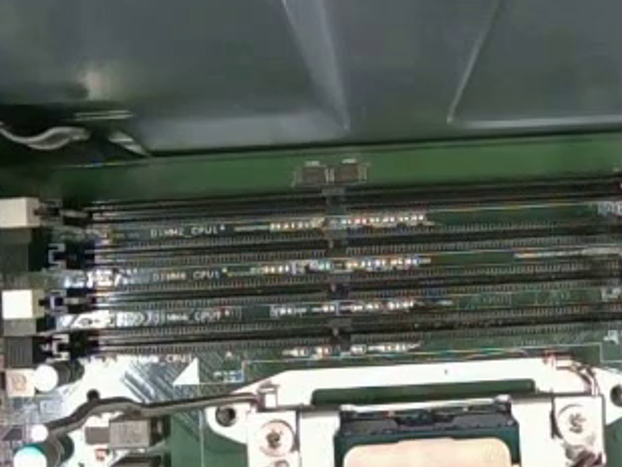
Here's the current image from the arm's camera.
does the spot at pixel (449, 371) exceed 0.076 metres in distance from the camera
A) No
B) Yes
B)
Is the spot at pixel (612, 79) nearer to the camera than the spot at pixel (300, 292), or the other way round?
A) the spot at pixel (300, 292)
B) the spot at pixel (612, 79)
B)
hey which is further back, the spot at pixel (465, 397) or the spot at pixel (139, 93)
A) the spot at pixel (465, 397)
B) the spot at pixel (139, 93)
A)
